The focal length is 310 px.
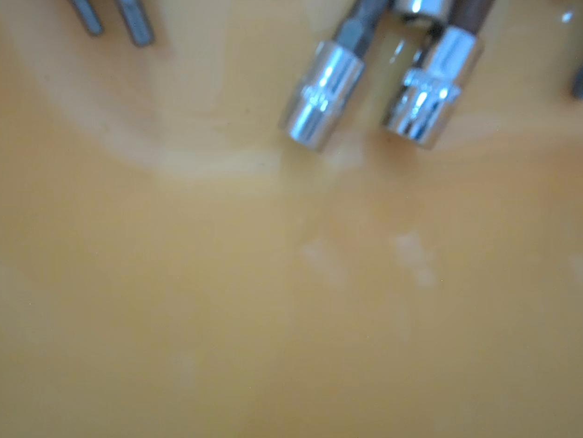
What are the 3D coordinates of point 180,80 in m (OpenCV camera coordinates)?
(-0.023, -0.027, 0.063)

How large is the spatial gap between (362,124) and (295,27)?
0.077 ft

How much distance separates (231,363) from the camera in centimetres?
9.2

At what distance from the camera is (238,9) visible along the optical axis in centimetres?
5.9

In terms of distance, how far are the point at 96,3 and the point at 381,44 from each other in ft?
0.181

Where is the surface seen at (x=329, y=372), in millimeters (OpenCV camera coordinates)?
(11, 40, 92)

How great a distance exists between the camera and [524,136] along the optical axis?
0.072 m

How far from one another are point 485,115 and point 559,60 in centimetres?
1.7

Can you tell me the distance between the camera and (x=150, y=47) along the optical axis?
60mm

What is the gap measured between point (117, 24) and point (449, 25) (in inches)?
2.44

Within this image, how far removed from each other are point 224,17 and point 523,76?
0.064 metres

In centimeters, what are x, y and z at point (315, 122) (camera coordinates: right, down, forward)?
(0.4, -1.7, 5.9)

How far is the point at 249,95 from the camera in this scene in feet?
0.213

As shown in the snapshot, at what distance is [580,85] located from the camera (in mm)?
66

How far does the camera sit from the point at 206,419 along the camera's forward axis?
96 mm

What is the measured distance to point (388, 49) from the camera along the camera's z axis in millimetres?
62

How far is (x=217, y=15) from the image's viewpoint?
0.193 ft

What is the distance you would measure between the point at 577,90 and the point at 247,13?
70mm
